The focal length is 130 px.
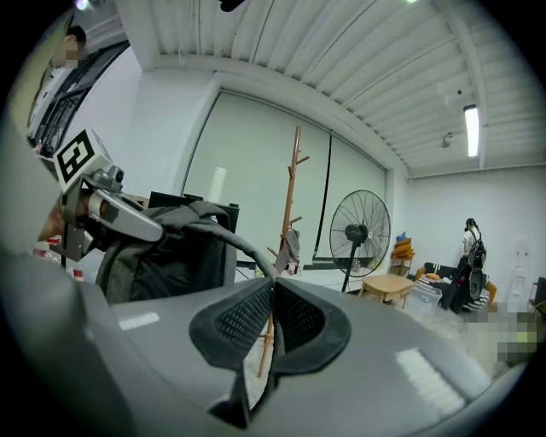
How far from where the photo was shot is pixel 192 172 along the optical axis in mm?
1201

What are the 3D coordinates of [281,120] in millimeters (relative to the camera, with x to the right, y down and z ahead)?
(85, -1280, 1509)

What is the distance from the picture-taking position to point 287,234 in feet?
2.439

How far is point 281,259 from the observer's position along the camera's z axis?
73.0 centimetres

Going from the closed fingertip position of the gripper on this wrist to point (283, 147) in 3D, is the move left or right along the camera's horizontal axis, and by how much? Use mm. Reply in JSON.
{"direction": "right", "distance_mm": 120}

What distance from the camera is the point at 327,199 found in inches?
69.77

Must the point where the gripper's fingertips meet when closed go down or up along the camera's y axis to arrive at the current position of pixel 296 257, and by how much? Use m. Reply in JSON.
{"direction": "down", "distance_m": 0.187}

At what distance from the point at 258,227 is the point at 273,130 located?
1.246 meters

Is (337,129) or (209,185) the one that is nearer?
(209,185)

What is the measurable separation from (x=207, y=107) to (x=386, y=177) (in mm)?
3582

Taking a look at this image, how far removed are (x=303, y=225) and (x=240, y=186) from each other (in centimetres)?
91.8

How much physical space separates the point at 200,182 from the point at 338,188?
1874 millimetres

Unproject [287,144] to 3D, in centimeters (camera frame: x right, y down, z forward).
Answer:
(15.9, -91.9, 154.3)

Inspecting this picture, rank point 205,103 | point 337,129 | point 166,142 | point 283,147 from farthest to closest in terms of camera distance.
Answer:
point 337,129, point 283,147, point 205,103, point 166,142

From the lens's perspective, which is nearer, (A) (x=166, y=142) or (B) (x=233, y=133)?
(A) (x=166, y=142)

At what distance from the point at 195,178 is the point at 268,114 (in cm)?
123.0

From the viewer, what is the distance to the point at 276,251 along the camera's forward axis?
153.3cm

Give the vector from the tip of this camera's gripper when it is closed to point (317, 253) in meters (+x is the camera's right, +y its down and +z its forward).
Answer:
(0.621, 0.496, 1.641)

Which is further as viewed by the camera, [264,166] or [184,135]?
[264,166]

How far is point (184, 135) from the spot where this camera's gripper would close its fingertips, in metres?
1.465

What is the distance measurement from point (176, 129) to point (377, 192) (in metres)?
3.383

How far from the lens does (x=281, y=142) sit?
1.515 meters

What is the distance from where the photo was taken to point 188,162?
3.845ft

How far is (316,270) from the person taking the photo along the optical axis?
181.9cm

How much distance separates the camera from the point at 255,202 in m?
1.434

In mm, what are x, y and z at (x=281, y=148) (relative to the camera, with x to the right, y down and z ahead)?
(91, -855, 1521)

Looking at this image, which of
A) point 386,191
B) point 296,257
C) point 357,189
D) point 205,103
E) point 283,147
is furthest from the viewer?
point 386,191
